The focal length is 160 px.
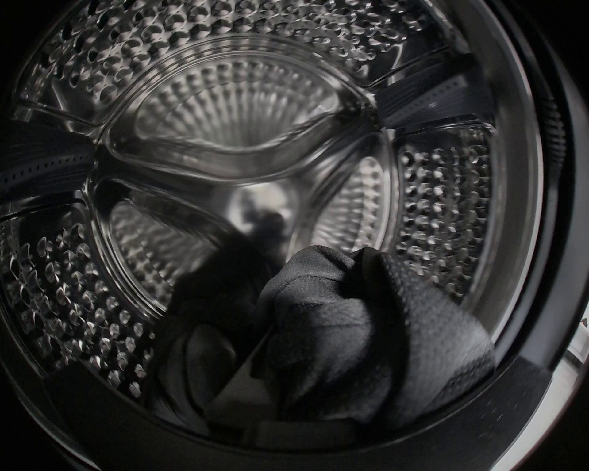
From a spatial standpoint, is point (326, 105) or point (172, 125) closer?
point (172, 125)

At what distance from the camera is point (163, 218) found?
16.0cm

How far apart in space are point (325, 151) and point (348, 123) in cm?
7.7

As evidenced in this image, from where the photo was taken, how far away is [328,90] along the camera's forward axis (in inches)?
7.15

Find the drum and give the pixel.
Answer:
(232, 111)

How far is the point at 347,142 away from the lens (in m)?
0.213

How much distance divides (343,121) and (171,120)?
0.237 metres

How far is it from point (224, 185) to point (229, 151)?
38 mm

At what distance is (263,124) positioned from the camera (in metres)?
0.160

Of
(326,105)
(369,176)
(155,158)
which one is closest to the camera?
(155,158)

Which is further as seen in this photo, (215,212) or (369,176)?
(369,176)

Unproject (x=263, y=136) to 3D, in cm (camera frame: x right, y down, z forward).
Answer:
(-3.5, -11.3, 16.2)

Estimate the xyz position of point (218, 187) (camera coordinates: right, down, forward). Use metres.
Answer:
(-0.082, -0.052, 0.161)

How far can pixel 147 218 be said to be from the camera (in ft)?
0.518

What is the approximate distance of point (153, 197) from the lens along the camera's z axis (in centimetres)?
14.9

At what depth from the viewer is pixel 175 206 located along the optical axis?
158 millimetres

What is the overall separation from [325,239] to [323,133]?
5.79 inches

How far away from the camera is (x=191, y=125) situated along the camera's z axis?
0.141 m
